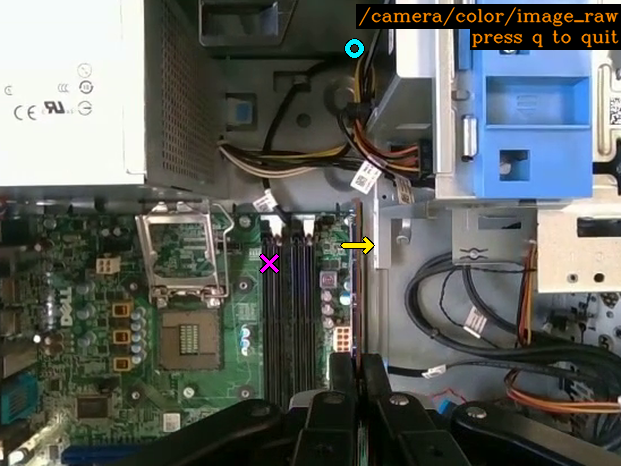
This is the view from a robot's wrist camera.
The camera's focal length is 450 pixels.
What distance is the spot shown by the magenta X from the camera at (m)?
Approximately 0.301 metres

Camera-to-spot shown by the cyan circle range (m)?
Approximately 0.284 metres

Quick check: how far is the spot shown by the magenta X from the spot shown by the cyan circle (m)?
Approximately 0.150 metres

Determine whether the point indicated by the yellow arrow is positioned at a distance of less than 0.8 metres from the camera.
Yep

